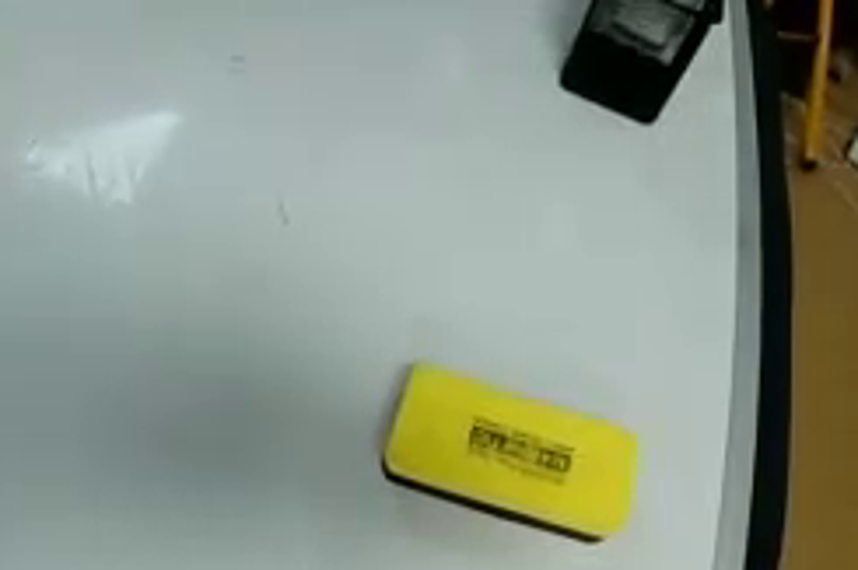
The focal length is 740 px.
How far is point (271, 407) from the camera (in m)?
0.328
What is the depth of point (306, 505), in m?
0.308
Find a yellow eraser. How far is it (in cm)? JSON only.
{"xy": [495, 449], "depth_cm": 30.9}
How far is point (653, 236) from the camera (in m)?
0.420
